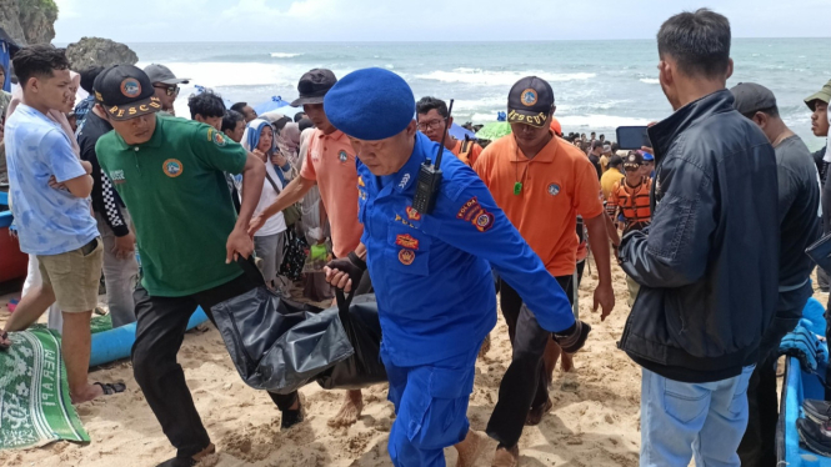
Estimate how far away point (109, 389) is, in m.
4.734
